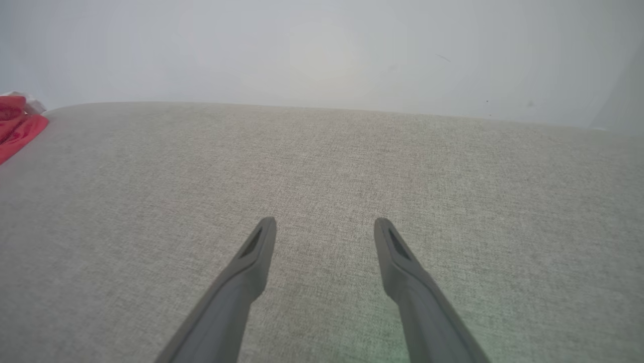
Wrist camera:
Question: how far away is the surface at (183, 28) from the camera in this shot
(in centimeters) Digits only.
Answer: 45.7

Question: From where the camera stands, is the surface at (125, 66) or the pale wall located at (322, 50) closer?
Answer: pale wall located at (322, 50)

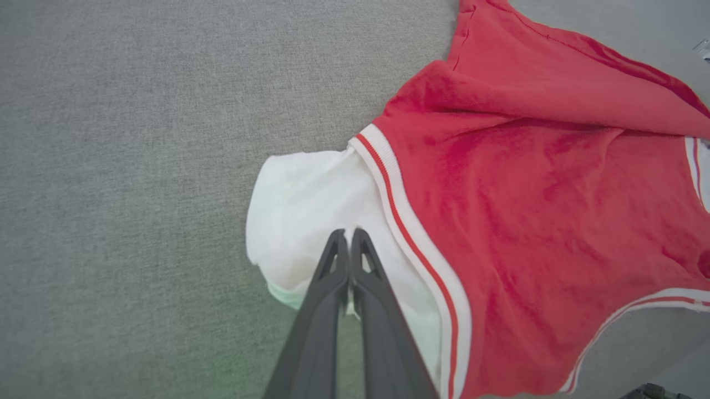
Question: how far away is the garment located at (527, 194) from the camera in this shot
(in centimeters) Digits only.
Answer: 16.3

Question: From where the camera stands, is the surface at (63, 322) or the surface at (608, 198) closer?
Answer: surface at (63, 322)

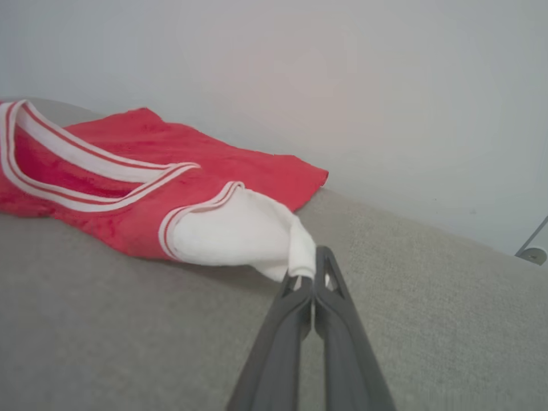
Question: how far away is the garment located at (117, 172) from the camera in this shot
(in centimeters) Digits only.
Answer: 25.3

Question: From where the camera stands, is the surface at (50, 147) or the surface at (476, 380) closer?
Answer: surface at (476, 380)

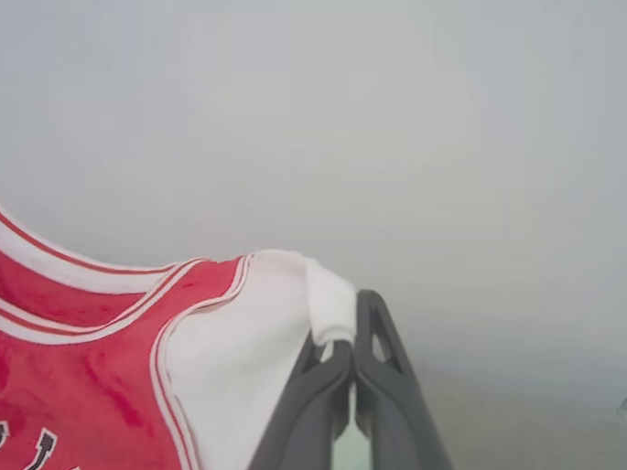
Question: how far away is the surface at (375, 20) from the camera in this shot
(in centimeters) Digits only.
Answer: 35.0

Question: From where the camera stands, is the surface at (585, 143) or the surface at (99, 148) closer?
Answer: surface at (585, 143)

